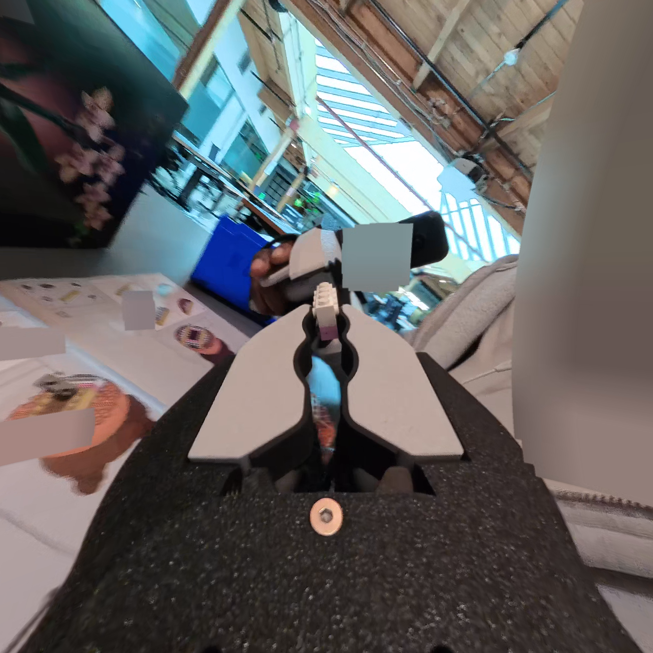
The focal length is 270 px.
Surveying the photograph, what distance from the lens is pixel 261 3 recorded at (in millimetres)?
4090

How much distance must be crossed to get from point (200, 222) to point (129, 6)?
286.8 cm

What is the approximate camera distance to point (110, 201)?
28.5cm

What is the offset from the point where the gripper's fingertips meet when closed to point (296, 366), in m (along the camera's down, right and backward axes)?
(0.022, -0.010, 0.054)

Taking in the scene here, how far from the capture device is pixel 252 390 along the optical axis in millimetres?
81

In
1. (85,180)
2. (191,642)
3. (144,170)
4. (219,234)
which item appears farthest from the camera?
(219,234)

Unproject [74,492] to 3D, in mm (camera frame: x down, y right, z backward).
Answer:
(79, -119, -130)

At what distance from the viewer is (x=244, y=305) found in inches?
17.50

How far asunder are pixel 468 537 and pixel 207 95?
6757mm

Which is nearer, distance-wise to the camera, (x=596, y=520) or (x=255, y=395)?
(x=255, y=395)

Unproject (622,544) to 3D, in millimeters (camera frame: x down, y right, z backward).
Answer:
(109, 148, -137)

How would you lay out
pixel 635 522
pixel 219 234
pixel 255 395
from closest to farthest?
1. pixel 255 395
2. pixel 635 522
3. pixel 219 234

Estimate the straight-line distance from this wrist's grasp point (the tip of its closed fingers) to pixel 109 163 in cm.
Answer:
26.9

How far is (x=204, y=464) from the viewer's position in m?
0.06

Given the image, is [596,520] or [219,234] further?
[219,234]

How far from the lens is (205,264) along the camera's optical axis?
1.321 ft

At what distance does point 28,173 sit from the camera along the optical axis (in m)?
0.20

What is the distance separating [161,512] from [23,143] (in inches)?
10.75

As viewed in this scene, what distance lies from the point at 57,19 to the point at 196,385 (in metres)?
0.24

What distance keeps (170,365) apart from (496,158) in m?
5.06

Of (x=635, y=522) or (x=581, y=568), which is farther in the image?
(x=635, y=522)

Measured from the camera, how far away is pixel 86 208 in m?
0.26

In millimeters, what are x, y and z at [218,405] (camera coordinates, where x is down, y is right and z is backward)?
(22, -30, -76)

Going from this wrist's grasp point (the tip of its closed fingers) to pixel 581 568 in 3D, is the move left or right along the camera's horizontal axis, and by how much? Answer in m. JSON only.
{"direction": "right", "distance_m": 0.043}

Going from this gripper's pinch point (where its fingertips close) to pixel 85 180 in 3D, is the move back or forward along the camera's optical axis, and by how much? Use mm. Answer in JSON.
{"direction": "forward", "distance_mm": 100}

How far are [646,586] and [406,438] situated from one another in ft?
0.58

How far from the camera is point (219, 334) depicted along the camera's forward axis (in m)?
0.35
